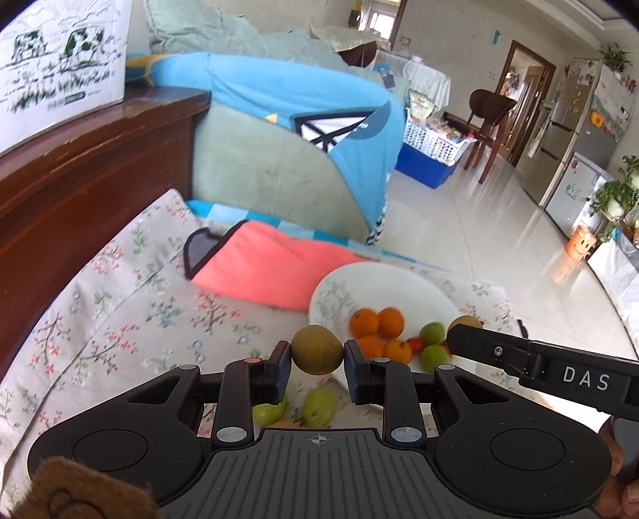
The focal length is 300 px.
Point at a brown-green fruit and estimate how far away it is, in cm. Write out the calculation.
Position in the image: (316, 350)
Endpoints: (299, 368), (333, 334)
Apparent size = sqrt((333 - 299)^2 + (368 - 334)^2) = 48 px
Actual size: about 2.4 cm
Depth = focal length * actual size / apparent size = 300 * 2.4 / 48 = 15.0 cm
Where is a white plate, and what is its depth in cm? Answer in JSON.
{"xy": [374, 285], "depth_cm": 36.8}
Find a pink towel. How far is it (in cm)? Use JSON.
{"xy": [262, 265], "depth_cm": 33.4}
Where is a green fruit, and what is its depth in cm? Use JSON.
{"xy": [320, 404], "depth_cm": 22.8}
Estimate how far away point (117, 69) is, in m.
0.231
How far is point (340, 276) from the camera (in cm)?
35.5
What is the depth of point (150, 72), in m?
0.355
